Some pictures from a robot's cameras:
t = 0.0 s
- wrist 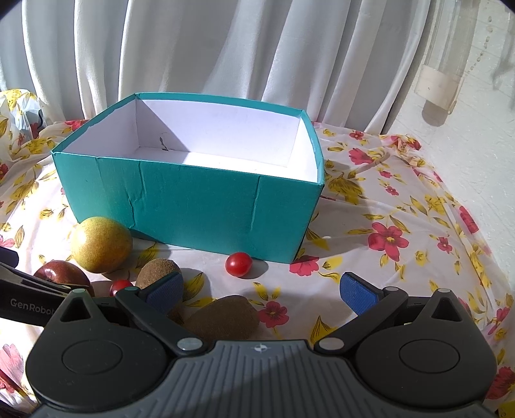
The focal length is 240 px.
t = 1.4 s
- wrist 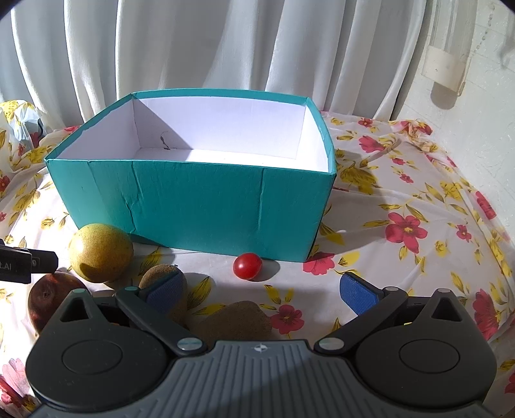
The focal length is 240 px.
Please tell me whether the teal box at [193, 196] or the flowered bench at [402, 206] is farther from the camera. The flowered bench
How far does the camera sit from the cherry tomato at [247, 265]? About 0.214 m
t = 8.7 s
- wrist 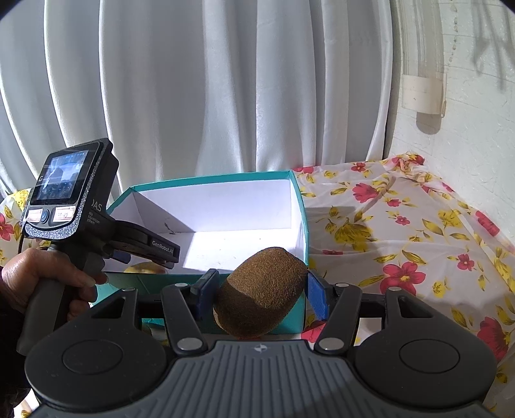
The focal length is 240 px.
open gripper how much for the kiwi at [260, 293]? About 0.037 m
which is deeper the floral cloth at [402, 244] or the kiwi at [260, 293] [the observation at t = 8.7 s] The floral cloth
